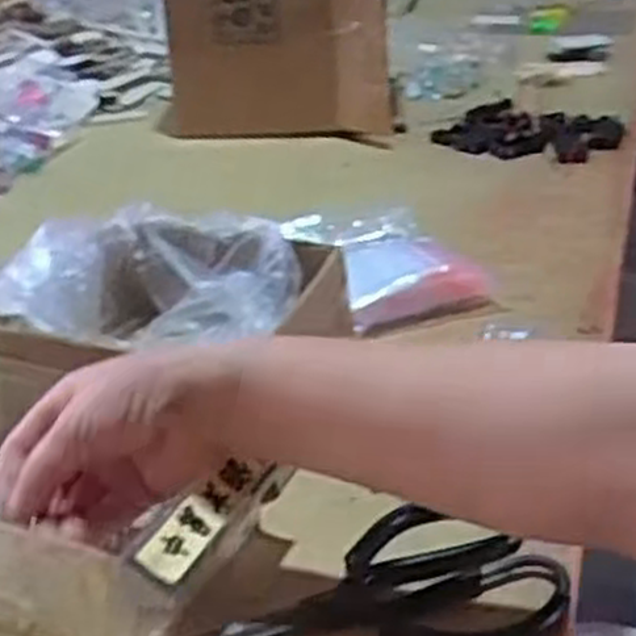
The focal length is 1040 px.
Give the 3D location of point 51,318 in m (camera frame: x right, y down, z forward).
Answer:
(-0.151, 0.000, 0.602)

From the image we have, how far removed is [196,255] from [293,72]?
50.0cm

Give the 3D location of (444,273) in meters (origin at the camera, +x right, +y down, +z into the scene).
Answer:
(0.095, -0.033, 0.775)

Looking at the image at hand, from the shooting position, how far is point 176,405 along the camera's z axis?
475 millimetres

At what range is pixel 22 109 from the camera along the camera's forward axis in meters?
1.26

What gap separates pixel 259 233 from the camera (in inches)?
28.56

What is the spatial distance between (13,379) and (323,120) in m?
0.67

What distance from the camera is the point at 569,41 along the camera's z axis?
1.59m

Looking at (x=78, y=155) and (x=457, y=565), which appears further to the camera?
(x=78, y=155)

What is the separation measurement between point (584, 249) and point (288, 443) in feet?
1.62

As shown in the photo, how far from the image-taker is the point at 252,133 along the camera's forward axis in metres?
1.23

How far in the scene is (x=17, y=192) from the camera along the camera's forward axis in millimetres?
1098

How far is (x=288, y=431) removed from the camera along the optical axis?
465 millimetres

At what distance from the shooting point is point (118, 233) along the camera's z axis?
0.74 m

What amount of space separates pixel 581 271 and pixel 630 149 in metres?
0.32

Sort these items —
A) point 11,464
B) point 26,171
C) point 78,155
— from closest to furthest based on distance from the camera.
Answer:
point 11,464, point 26,171, point 78,155

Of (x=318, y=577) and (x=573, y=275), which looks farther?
(x=573, y=275)

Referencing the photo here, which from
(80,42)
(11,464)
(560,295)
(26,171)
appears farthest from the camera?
(80,42)

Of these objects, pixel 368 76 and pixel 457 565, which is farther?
pixel 368 76

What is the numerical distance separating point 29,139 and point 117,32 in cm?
40.7

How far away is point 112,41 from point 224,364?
1.12 meters

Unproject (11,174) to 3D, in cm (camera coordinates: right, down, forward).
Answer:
(-32.1, -15.2, 110.4)

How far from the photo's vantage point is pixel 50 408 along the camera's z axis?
1.695 ft
